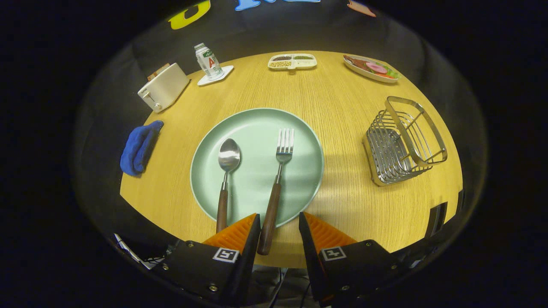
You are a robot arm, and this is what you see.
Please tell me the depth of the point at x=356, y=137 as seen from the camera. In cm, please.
21.2 cm.
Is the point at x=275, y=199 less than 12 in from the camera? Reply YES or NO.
YES.
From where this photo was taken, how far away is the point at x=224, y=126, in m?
0.242 m.
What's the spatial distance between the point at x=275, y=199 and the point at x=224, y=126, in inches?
7.0 in.
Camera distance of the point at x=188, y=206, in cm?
20.6 cm.
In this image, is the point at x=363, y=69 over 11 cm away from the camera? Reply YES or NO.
YES.
